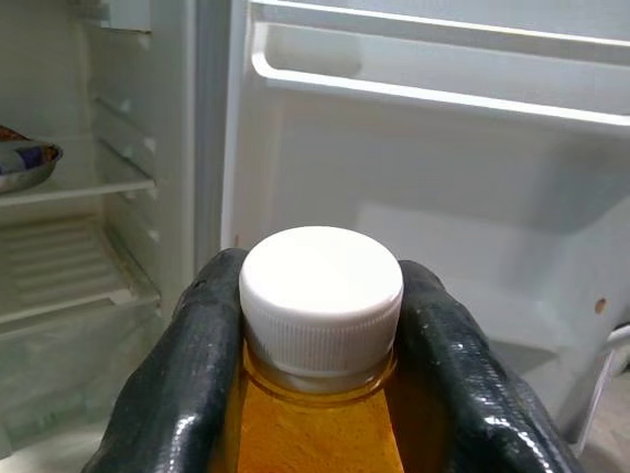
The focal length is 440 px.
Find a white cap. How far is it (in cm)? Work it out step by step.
Location: (319, 286)
Edges: (242, 309), (399, 309)
Apparent size = 399 - 242 = 157 px
Physical size ~ 2.6 cm
Distance = focal length * physical size / apparent size = 440 * 2.6 / 157 = 7.3 cm
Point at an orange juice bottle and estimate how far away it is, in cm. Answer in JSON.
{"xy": [319, 468], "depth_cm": 8.3}
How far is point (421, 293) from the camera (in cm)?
7.8
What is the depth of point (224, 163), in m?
0.36
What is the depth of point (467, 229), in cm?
42.6
